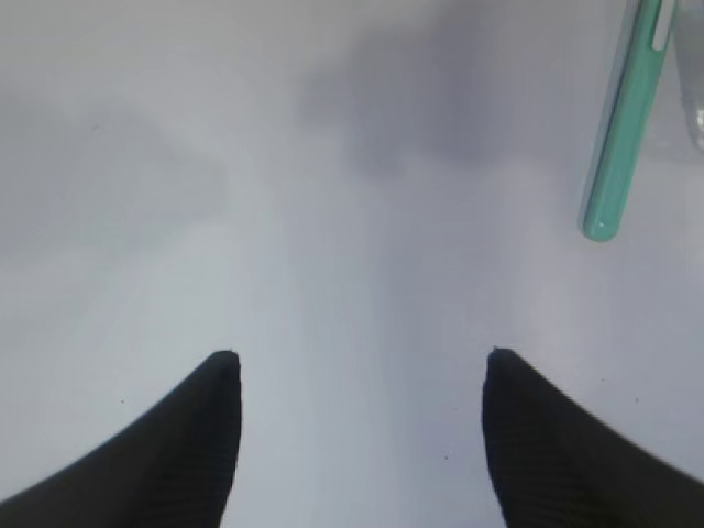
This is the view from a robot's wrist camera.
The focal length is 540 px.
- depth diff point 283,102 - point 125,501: 0.182 m.
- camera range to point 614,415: 0.284 m.
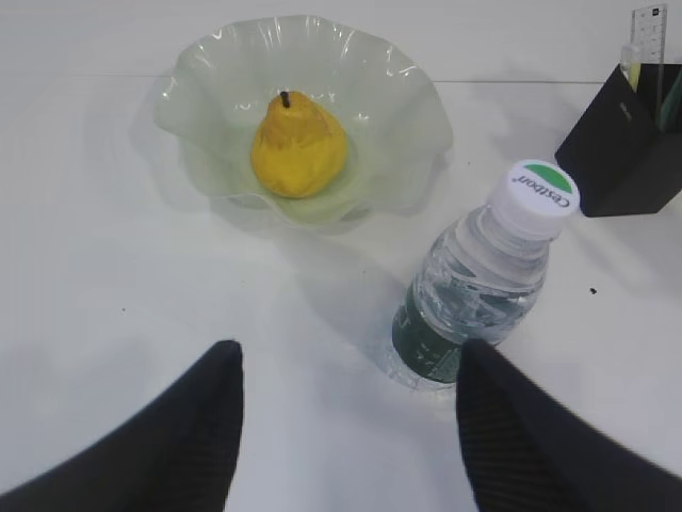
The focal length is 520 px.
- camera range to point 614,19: 0.625 m.
